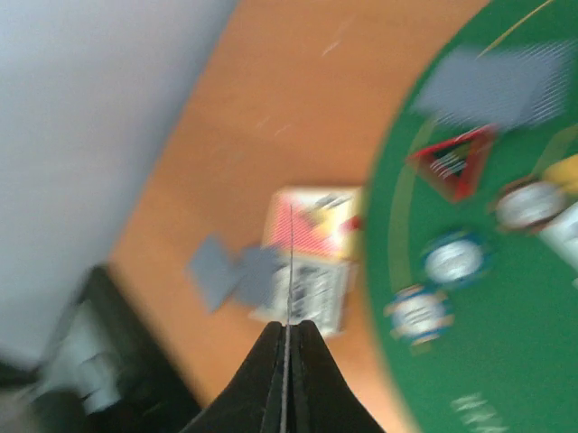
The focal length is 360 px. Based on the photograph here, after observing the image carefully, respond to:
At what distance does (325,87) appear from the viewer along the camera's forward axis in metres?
0.388

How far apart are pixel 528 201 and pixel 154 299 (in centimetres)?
43.8

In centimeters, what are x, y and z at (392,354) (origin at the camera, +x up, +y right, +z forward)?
(-11.2, 8.3, 28.5)

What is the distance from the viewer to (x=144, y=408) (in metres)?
0.420

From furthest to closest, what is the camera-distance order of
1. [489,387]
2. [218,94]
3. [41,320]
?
1. [41,320]
2. [218,94]
3. [489,387]

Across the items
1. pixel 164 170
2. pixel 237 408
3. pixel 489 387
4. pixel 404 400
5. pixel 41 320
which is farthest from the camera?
pixel 41 320

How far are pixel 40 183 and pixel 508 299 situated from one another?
591 millimetres

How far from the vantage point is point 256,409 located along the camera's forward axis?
53 mm

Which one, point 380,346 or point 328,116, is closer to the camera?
point 380,346

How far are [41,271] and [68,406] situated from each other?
0.998 ft

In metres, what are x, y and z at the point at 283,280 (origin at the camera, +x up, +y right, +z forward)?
(-0.062, -0.006, 0.340)

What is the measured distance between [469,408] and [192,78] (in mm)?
581

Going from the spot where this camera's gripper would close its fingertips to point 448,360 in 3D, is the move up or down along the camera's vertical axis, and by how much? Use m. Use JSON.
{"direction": "down", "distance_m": 0.074}

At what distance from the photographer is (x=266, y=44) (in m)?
0.462

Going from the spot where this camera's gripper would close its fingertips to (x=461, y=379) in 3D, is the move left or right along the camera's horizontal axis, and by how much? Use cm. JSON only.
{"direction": "right", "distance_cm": 12.3}

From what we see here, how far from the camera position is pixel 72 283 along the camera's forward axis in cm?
61.6

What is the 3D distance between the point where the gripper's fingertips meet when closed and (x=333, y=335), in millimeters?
237

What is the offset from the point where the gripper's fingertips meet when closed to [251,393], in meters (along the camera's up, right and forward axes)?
(0.005, -0.007, -0.038)

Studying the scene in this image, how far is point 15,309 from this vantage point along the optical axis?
57.2 cm

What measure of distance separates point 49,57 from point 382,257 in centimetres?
48.4

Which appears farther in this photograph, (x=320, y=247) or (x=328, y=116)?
(x=328, y=116)

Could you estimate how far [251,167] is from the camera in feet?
1.402

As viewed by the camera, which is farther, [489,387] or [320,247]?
[320,247]

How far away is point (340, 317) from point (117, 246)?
40.5 centimetres

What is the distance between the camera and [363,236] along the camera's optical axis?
322 mm

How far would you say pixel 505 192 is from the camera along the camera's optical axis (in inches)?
10.12

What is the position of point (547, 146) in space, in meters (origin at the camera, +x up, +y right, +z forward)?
(0.050, 0.187, 0.254)
